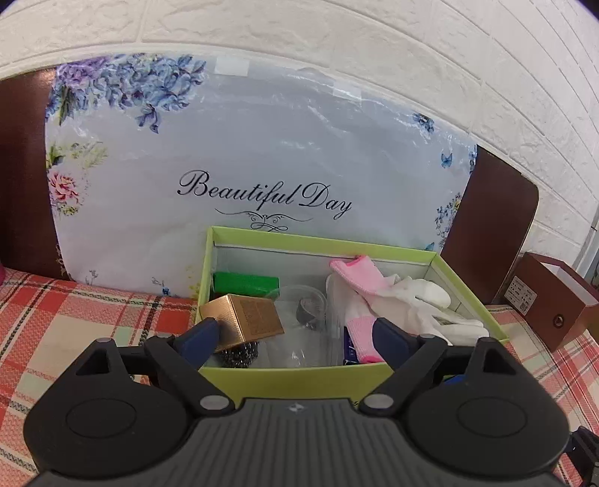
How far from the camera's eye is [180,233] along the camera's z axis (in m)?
0.261

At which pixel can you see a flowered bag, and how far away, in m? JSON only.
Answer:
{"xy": [243, 149], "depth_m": 0.231}

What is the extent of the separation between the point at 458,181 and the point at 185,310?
348mm

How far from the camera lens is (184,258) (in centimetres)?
27.7

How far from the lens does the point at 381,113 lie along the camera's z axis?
23.5 cm

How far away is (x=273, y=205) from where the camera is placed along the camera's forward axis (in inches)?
10.42

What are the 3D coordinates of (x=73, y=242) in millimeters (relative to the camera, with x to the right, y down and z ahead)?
(-247, -13, 237)

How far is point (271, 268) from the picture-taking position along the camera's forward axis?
0.289 metres

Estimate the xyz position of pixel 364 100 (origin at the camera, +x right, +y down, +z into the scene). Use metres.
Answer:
(0.064, -0.143, 0.226)

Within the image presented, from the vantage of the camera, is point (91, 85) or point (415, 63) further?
point (415, 63)

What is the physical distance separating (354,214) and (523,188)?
299 mm

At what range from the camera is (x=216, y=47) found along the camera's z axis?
196mm

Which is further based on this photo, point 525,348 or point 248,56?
point 525,348

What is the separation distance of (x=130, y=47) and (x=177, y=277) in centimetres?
25.2

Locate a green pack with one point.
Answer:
(245,283)

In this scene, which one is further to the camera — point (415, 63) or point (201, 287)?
point (415, 63)

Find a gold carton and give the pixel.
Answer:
[243,318]

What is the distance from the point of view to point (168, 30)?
0.175 metres

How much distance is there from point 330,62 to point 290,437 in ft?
0.933

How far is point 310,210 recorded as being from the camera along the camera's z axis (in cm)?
27.4
